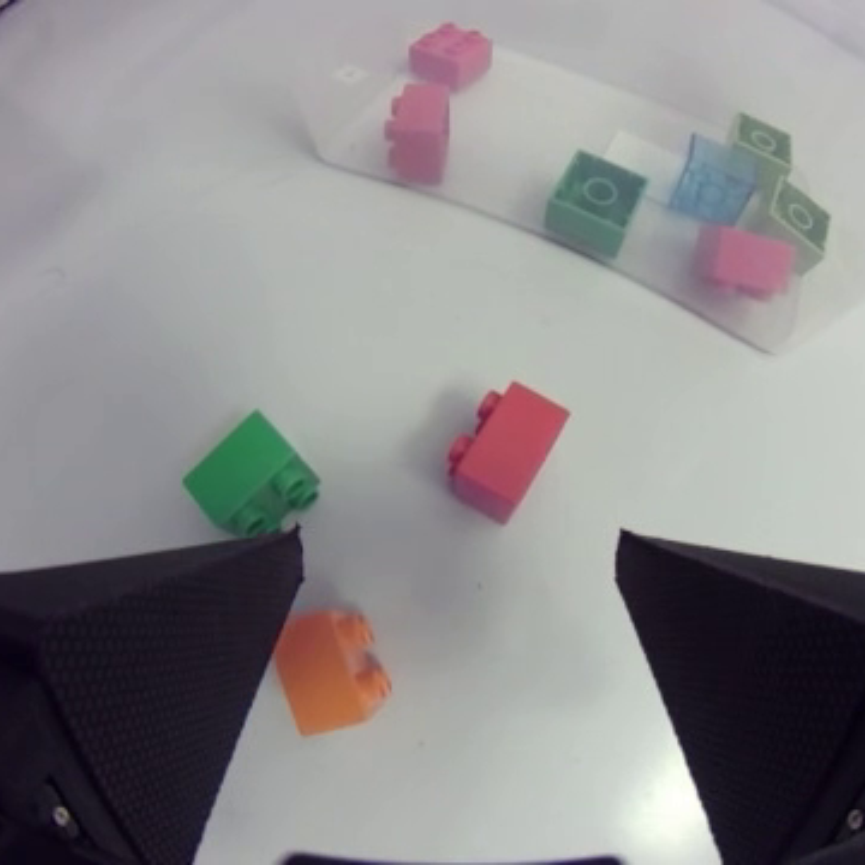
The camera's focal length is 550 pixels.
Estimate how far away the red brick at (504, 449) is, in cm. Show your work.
Actual span ≈ 2.1 cm
Endpoints: (471, 430), (539, 470)
Span in pixels = √((539 − 471)² + (470 − 430)²) = 79 px
Distance from the camera = focal length × actual span / span in pixels = 550 × 2.1 / 79 = 14.6 cm
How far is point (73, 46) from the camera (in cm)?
30.8
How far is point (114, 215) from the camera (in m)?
0.221
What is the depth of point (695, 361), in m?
0.194
